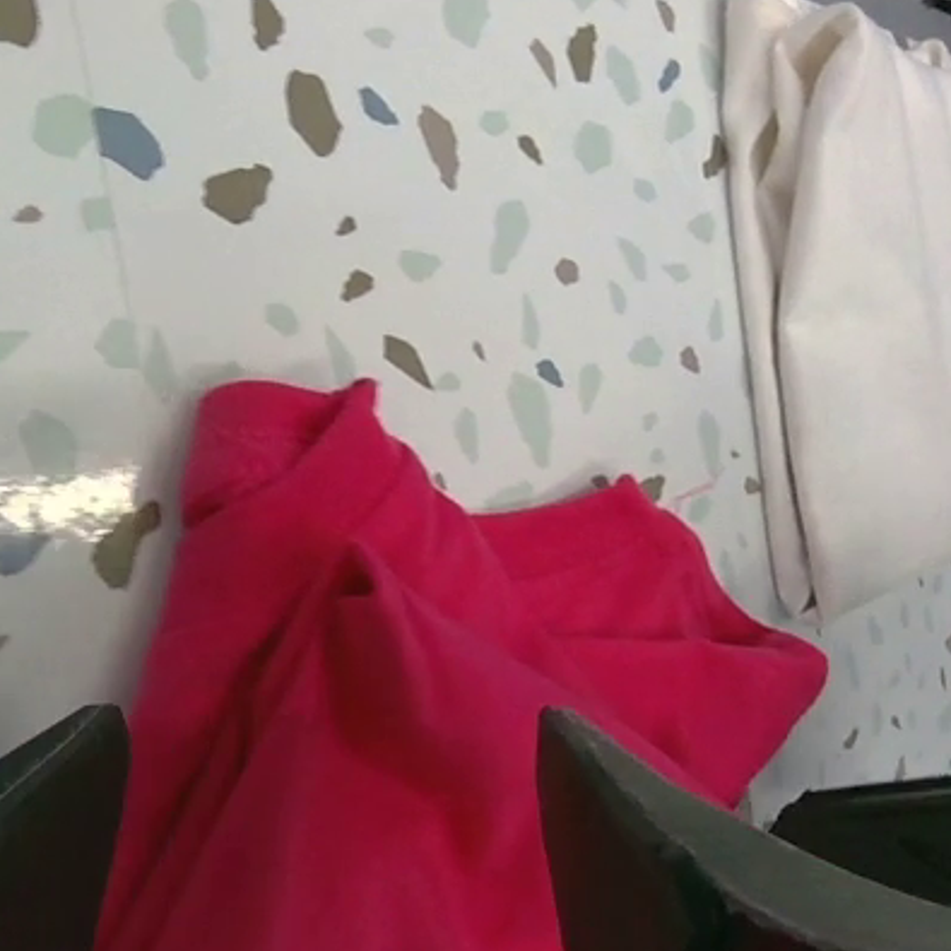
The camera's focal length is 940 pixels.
sensor-to-pink cloth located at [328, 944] distance: 0.186 m.
